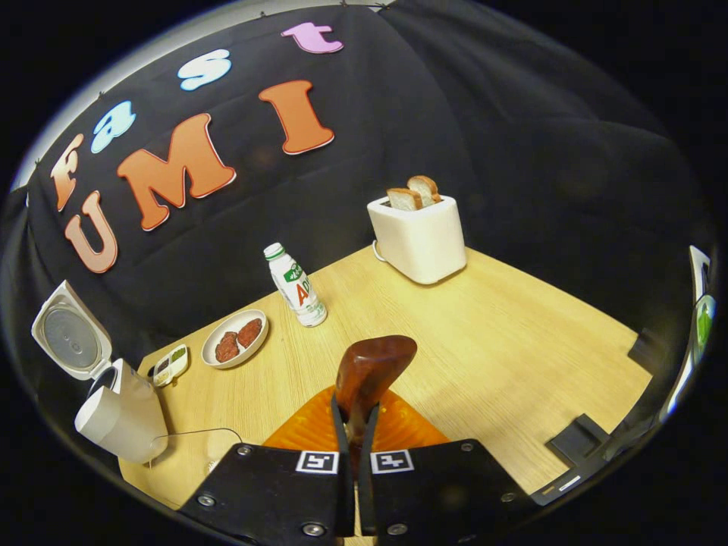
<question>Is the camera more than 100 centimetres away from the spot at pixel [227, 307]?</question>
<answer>no</answer>
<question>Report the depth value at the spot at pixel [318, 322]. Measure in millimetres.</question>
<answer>Roughly 452 millimetres from the viewpoint.</answer>
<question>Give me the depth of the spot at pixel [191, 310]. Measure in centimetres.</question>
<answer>Its depth is about 69.4 centimetres.</answer>
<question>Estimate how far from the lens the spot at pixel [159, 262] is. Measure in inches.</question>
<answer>Estimated at 23.1 inches.</answer>
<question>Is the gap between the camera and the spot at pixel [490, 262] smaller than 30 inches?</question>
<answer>yes</answer>
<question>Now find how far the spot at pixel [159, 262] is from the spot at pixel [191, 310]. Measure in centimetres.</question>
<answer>Straight line: 22.7 centimetres.</answer>
